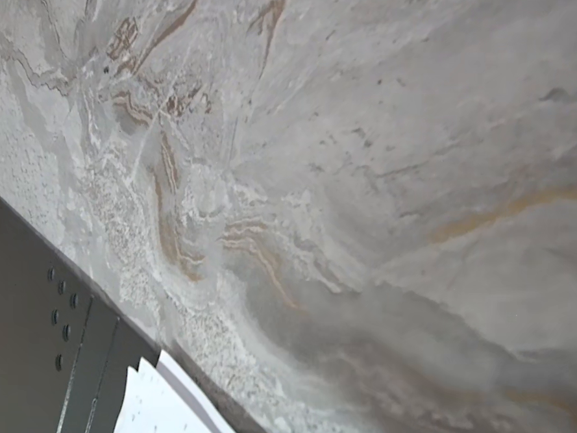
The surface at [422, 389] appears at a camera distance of 0.098 m.
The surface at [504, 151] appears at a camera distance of 0.097 m.
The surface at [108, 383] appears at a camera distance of 0.162 m.
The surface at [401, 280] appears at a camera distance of 0.104 m.
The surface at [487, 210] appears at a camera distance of 0.097 m.
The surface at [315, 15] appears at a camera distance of 0.129 m.
